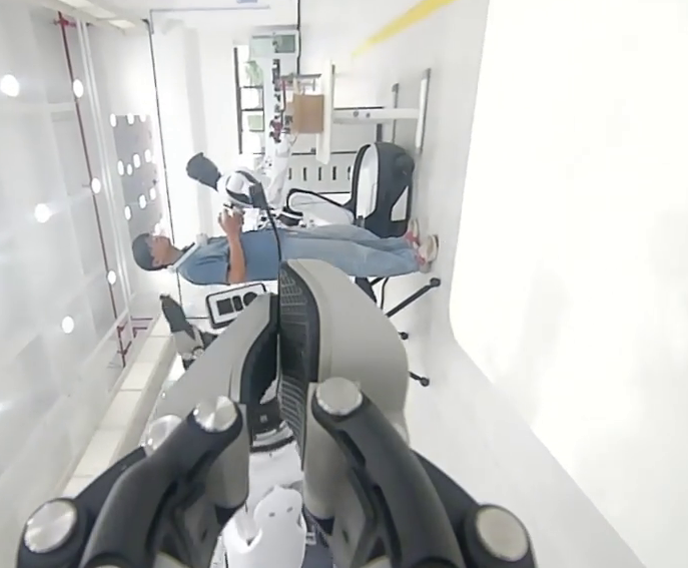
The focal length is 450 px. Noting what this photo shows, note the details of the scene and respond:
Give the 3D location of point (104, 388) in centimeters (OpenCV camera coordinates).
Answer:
(-321.7, 140.2, 549.6)

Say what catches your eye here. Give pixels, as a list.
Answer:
- thin dark strand (279, 250)

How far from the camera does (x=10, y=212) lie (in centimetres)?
441.1

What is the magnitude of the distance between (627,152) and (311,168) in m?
3.419

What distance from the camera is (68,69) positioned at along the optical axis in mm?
5624

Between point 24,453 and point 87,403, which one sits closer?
point 24,453

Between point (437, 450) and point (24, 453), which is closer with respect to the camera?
point (437, 450)

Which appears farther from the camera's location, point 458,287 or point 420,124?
point 420,124

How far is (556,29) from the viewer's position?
41.9 cm

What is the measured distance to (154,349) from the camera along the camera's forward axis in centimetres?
629.0

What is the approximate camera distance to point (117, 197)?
6192 mm

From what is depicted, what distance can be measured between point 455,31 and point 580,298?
7.660 feet

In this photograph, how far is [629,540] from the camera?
0.336 meters

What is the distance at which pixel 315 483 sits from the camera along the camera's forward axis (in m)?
0.091

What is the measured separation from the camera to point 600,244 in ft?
1.197

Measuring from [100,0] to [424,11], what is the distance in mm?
5049

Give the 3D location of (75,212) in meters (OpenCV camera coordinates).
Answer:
(-3.644, -0.957, 5.524)

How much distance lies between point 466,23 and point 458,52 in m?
0.124
